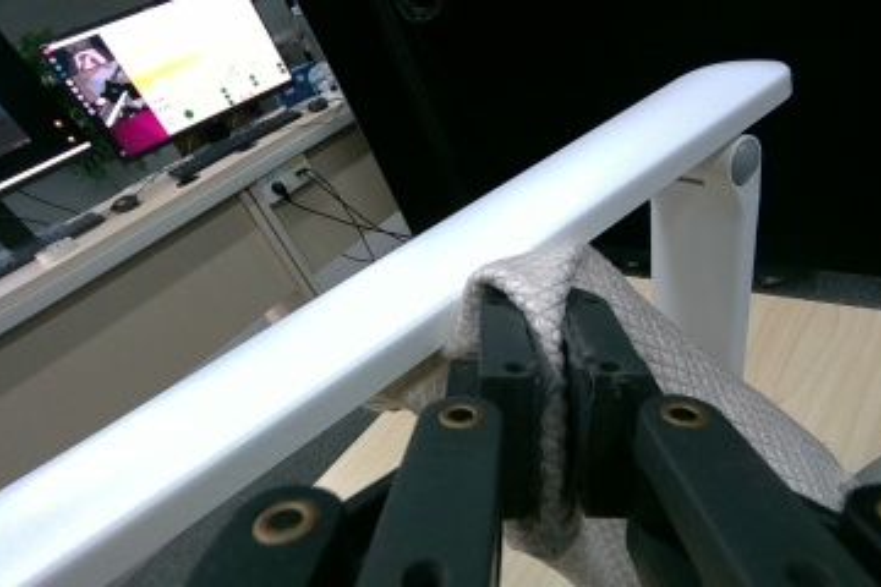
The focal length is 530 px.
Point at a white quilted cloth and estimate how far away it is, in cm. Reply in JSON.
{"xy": [693, 380], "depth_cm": 11.4}
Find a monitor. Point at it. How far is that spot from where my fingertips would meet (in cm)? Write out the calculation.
Where the fingertips would meet: pixel (541, 329), depth: about 11.4 cm
Monitor: pixel (167, 67), depth: about 161.8 cm
Forward = object depth - fingertip depth = 161.8 - 11.4 = 150.4 cm
Right of the fingertips: about -101.9 cm
Down from the fingertips: about -70.7 cm
Distance = sqrt(forward^2 + right^2 + down^2) = sqrt(150.4^2 + (-101.9)^2 + (-70.7)^2) = 194.9 cm
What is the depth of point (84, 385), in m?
1.286
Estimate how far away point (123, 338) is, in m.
1.334
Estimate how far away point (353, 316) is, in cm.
11.5
